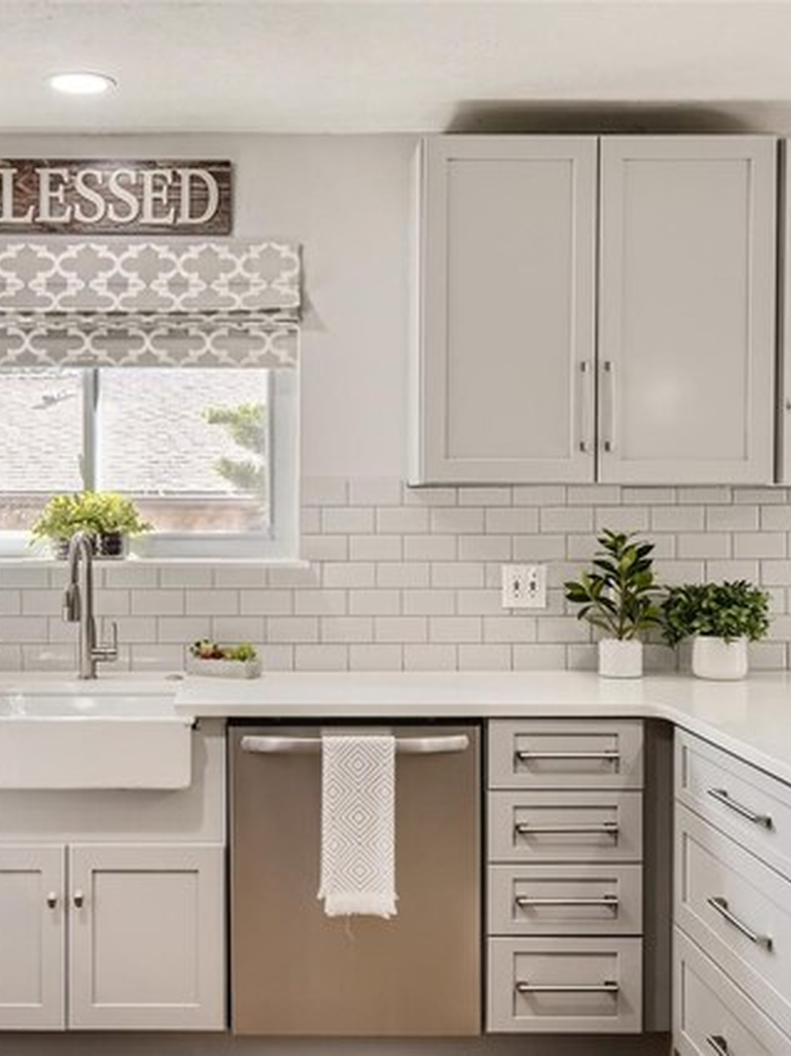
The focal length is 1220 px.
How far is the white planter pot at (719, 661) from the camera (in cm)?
310.5
